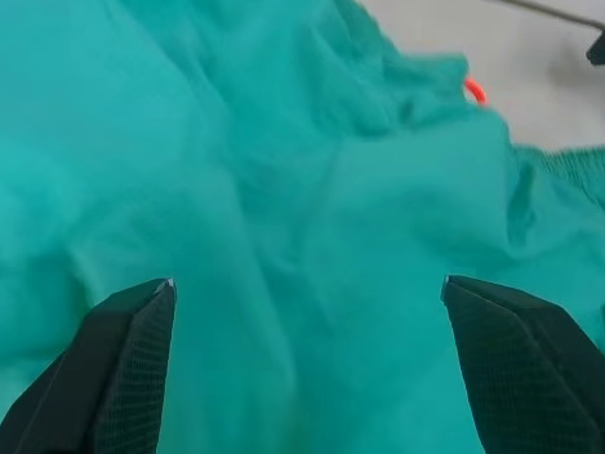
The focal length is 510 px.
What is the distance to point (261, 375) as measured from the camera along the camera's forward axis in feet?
0.422

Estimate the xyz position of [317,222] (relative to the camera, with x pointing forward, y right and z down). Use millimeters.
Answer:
(170, 5, -1)

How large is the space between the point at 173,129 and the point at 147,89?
2.2cm

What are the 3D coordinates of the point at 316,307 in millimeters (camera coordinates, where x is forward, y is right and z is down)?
(153, 4, 24)

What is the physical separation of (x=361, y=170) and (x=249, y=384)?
3.40 inches

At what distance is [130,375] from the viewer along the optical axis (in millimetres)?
71

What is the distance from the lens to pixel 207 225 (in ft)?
0.471

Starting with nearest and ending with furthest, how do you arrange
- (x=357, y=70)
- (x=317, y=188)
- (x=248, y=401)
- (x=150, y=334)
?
(x=150, y=334) < (x=248, y=401) < (x=317, y=188) < (x=357, y=70)

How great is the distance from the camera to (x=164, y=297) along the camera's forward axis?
0.098 meters

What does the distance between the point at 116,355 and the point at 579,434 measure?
0.061 m

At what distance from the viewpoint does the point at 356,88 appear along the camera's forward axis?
224mm

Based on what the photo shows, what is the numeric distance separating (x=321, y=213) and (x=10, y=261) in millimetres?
94

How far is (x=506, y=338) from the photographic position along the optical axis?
81 millimetres

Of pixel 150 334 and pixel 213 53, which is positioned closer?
pixel 150 334

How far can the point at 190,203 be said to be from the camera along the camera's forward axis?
14.5 centimetres

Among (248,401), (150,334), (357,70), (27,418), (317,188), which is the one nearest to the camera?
(27,418)

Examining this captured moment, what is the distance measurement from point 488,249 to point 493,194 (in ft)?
0.065

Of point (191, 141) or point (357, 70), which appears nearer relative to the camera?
point (191, 141)

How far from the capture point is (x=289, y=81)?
0.221 metres

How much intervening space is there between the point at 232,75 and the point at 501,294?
0.535ft

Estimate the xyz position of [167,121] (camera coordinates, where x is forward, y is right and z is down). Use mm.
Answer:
(168, -45, -35)

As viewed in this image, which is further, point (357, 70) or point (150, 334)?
point (357, 70)

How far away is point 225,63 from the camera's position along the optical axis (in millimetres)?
222
